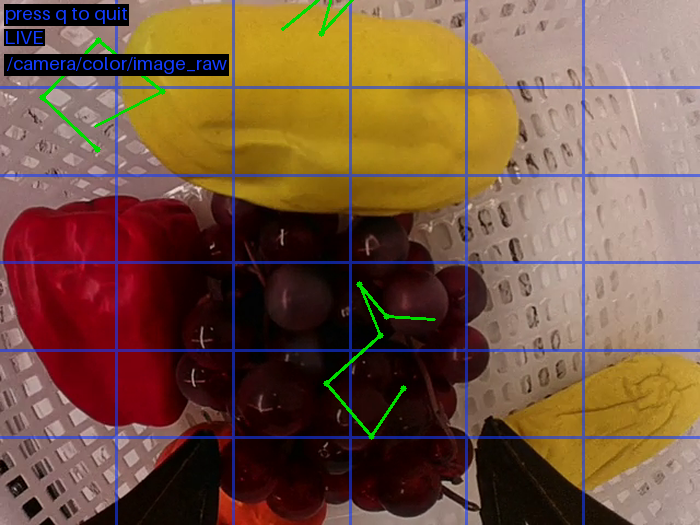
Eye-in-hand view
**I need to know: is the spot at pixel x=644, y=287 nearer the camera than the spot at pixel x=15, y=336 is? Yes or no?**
No

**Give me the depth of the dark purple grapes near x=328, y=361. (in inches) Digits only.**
4.3

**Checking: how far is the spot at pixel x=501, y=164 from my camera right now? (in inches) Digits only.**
4.2

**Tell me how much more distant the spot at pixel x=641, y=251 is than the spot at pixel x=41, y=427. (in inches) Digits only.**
1.4

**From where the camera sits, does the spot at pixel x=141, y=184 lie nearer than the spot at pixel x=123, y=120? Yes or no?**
No

